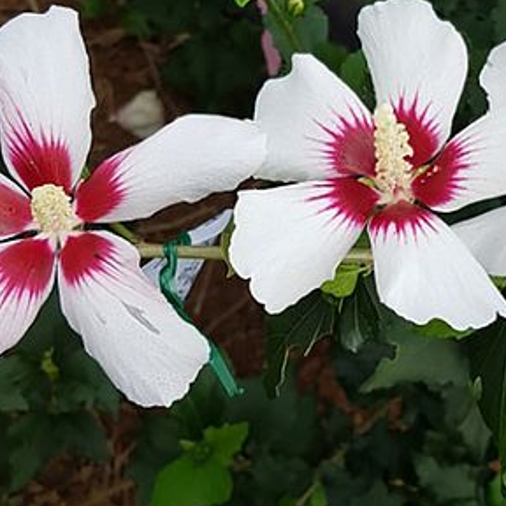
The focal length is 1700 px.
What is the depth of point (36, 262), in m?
0.459
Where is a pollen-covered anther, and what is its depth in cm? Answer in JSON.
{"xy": [392, 155], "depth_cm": 45.9}
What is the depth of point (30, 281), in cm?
45.6
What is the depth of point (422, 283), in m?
0.439
